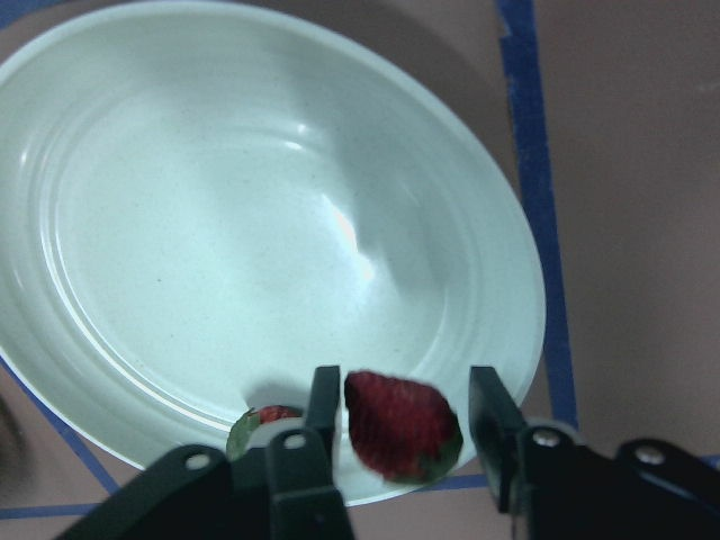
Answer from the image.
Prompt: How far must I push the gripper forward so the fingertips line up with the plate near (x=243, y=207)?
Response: To be level with the plate near (x=243, y=207), the gripper must still advance 26 millimeters.

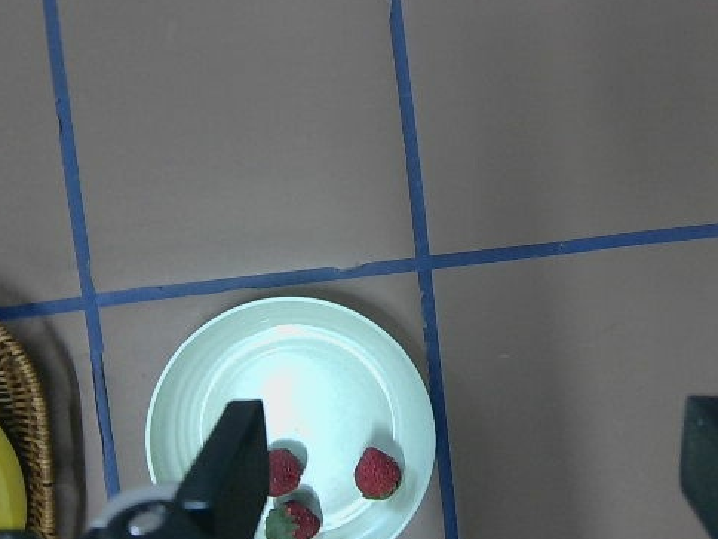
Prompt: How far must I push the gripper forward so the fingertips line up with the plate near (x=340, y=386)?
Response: To be level with the plate near (x=340, y=386), the gripper must still advance 309 millimeters.

